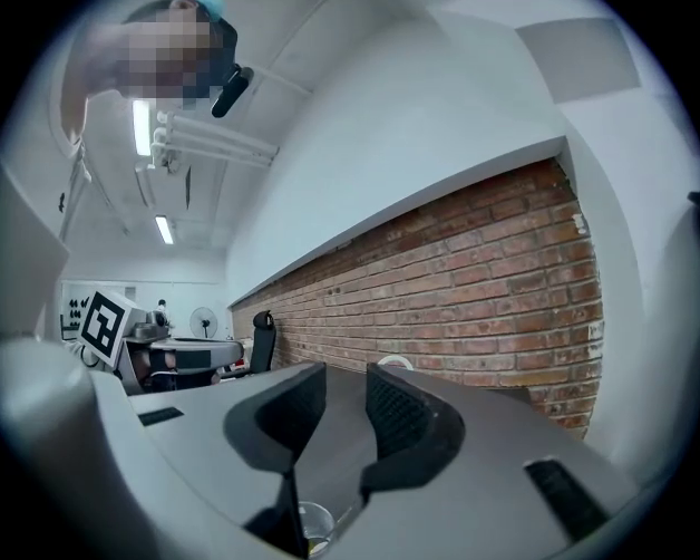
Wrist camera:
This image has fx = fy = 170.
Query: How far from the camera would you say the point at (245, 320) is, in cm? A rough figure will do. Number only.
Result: 261
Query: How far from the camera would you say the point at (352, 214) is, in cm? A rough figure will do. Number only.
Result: 68
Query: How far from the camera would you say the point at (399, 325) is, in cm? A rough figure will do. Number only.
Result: 67
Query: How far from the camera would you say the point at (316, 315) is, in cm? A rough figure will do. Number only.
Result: 108
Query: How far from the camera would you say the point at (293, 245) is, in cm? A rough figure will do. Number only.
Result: 104
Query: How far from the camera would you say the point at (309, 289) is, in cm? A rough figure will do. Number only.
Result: 116
